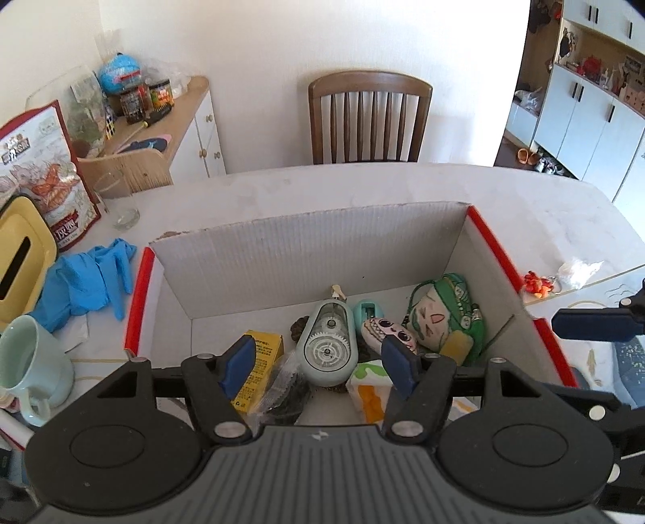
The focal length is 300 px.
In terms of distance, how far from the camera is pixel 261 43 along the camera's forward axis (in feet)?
2.540

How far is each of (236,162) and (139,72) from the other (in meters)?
0.536

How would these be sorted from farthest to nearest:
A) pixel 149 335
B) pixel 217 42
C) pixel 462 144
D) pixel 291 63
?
pixel 462 144 > pixel 291 63 > pixel 217 42 > pixel 149 335

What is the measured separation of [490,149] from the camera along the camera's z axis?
48.81 inches

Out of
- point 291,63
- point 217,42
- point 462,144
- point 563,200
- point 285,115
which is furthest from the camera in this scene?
point 462,144

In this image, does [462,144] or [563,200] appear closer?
[563,200]

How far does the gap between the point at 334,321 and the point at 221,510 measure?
225 mm

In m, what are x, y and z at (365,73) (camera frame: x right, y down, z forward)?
(0.155, -0.651, 0.850)

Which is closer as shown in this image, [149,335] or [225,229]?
[149,335]

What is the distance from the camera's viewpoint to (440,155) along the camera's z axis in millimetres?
1233

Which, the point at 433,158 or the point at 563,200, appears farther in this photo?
the point at 433,158

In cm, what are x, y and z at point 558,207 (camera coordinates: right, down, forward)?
(45.5, -11.6, 43.1)

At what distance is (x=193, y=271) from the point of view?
24.3 centimetres

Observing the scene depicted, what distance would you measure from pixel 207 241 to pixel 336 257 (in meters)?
0.111

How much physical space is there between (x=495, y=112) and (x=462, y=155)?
11.05 inches

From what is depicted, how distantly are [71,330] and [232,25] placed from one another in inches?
37.73

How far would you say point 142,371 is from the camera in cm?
8.1

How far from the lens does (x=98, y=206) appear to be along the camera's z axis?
422mm

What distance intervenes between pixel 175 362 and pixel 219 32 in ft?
3.251

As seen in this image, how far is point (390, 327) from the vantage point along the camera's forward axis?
23.6cm

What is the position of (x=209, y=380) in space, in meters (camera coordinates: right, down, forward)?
(-0.034, 0.034, 0.084)

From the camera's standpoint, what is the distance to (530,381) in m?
0.070

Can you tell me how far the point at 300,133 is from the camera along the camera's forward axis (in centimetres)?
106.2
